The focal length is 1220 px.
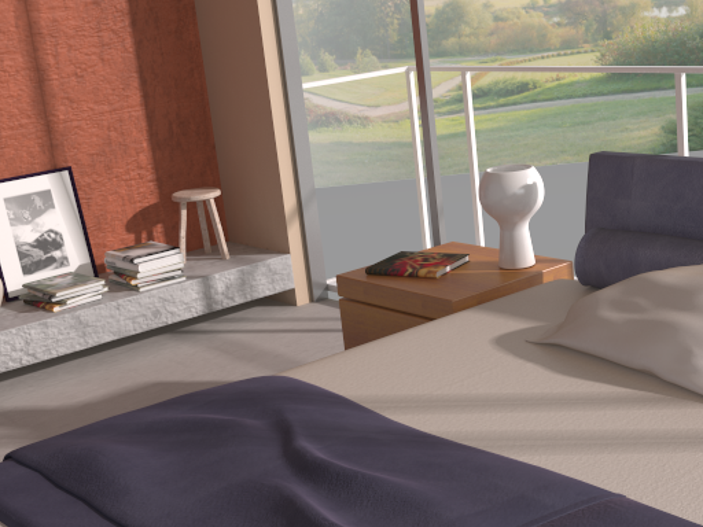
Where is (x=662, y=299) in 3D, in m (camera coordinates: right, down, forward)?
(0.79, 0.09, 3.05)

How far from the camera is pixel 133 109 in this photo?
613 cm

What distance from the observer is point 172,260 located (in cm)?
576

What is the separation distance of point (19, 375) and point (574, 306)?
3091 mm

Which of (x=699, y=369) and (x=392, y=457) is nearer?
(x=392, y=457)

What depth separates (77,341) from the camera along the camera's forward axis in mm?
5468

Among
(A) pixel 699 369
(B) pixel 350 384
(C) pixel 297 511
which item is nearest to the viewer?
(C) pixel 297 511

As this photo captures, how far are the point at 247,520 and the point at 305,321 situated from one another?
3.51 metres

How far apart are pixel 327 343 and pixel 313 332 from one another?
0.21 metres

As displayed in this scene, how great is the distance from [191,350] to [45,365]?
662 mm

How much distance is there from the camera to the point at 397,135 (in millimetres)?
22920

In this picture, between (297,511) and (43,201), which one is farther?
(43,201)

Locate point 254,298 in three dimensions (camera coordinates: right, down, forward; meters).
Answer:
(-0.47, 0.17, 6.00)

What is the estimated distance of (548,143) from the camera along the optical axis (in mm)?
22823

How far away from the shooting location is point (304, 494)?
240 cm

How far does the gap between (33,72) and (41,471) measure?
3.41 meters

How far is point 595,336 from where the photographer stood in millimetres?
3097

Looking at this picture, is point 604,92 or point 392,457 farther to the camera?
point 604,92

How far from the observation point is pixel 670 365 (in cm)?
286

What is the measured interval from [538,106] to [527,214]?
19.0 m

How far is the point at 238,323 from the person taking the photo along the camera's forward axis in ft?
19.6

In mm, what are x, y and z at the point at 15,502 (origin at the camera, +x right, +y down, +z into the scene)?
(-709, 508, 2627)

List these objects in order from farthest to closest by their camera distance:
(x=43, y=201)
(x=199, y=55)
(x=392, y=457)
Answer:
(x=199, y=55), (x=43, y=201), (x=392, y=457)
